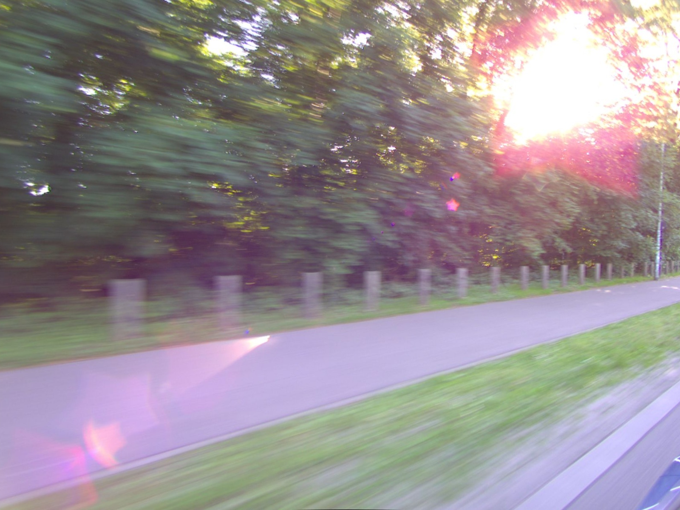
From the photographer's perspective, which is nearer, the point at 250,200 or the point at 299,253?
the point at 250,200

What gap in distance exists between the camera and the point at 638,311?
32.4 feet

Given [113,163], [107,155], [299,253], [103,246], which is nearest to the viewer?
[107,155]

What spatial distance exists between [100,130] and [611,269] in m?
20.0

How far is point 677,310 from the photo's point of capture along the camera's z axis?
10.1m

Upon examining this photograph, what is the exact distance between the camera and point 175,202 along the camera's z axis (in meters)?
6.25

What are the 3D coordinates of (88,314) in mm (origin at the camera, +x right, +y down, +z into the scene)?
(-4028, 914, 6869)

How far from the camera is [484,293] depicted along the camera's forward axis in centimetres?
1181

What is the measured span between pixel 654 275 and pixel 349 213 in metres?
22.2

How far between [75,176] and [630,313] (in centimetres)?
1171

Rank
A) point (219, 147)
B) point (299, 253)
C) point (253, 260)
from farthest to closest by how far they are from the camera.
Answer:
point (299, 253)
point (253, 260)
point (219, 147)

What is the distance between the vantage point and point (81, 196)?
5588 mm

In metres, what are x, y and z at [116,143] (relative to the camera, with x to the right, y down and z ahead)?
(-2.79, -1.34, 5.32)

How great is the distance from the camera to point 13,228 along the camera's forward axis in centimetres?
703

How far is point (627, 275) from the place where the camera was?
20202 millimetres

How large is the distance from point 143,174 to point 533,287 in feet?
40.2

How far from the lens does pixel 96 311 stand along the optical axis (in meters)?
7.18

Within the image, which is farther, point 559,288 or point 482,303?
point 559,288

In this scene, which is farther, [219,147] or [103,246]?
[103,246]

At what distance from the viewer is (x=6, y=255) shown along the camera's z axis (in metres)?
8.70

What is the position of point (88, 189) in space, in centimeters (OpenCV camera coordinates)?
(-332, -83, 564)

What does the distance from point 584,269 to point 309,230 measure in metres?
15.7

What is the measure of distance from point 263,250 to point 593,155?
1596cm
